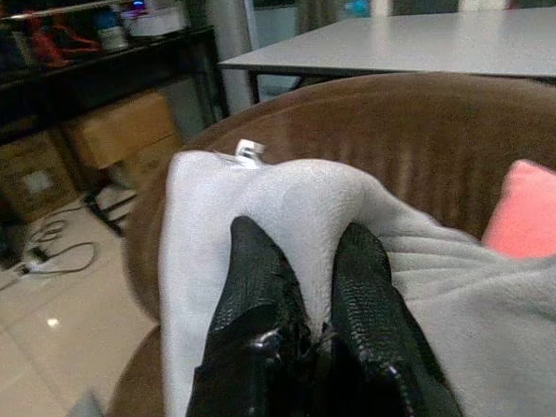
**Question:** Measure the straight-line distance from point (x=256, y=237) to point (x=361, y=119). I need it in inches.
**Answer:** ~24.3 inches.

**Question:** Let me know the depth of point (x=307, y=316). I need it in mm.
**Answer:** ~63 millimetres.

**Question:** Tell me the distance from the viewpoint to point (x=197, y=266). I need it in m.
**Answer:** ~0.118 metres.

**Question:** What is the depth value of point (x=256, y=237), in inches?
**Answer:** ~3.0 inches.

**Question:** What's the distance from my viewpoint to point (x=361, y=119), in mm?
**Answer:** ~656 millimetres.

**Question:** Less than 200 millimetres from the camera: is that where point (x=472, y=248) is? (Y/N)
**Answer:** Y.

